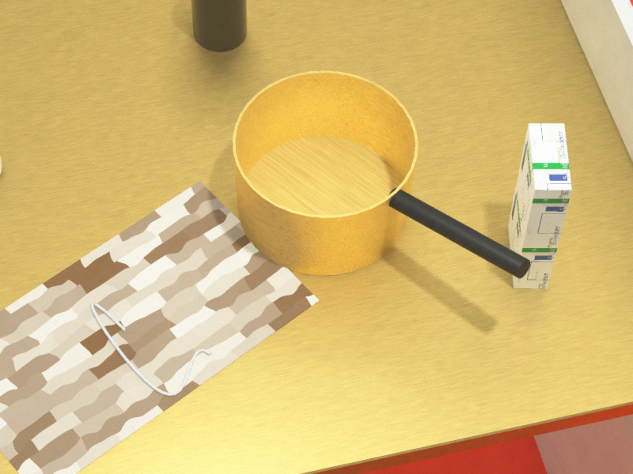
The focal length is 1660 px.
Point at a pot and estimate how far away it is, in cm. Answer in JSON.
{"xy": [336, 171], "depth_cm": 190.4}
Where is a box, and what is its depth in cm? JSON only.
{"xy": [540, 202], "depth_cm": 168.9}
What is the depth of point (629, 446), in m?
2.14
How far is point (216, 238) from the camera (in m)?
1.85
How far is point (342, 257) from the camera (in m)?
1.80
